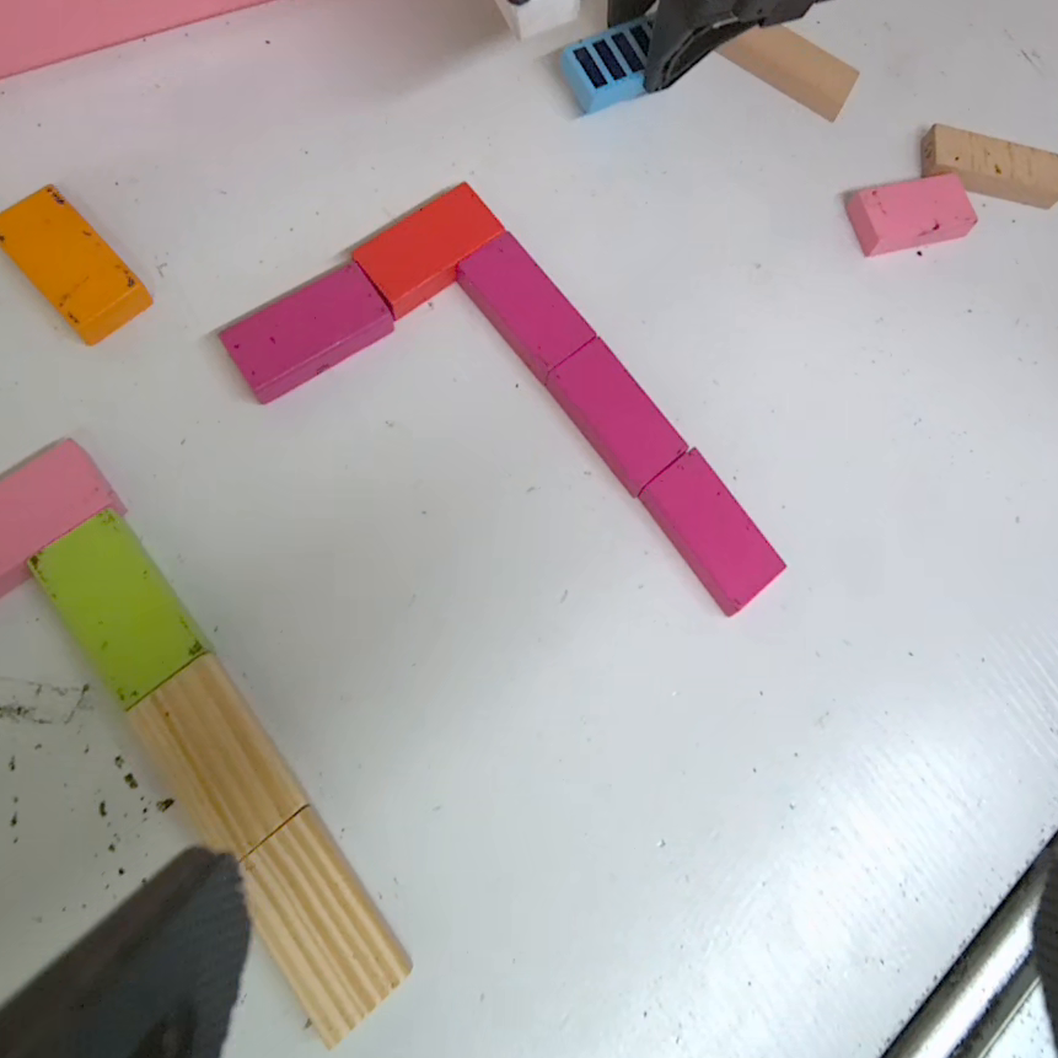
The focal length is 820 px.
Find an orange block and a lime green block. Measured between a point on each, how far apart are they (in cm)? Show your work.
Orange block: at (47, 237), depth ≈ 31.4 cm
Lime green block: at (128, 622), depth ≈ 27.4 cm
Difference across the image ≈ 14.0 cm
Depth difference = 31.4 − 27.4 = 4.0 cm
Distance = √(difference across the image² + depth difference²) = √(14.0² + 4.0²) = 14.6 cm
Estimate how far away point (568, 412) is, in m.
0.34
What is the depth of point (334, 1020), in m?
0.25
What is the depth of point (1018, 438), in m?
0.39
